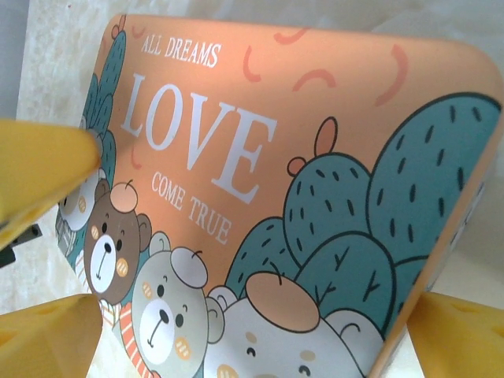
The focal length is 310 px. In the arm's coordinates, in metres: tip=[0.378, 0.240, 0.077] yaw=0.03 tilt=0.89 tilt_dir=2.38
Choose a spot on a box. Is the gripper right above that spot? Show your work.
Box: pixel (282, 189)
Spot straight below the gripper: (254, 309)
Offset right in the image ~ 0.018 m
Offset up in the image ~ 0.034 m
Image right, in the arm's axes = (cos(yaw), sin(yaw)) = (cos(0.03), sin(0.03)) = (1.000, 0.030)
Image up, in the arm's axes = (-sin(yaw), cos(yaw)) = (-0.030, 1.000)
Move = offset right * image right + offset up * image up = 0.018 * (1.000, 0.030) + 0.034 * (-0.030, 1.000) = (0.017, 0.035) m
New position = tip + move = (0.378, 0.240) + (0.017, 0.035) = (0.395, 0.275) m
Distance to move = sqrt(0.017**2 + 0.035**2) = 0.039 m
Lined up (within 0.02 m)? 0.039 >= 0.02, so no
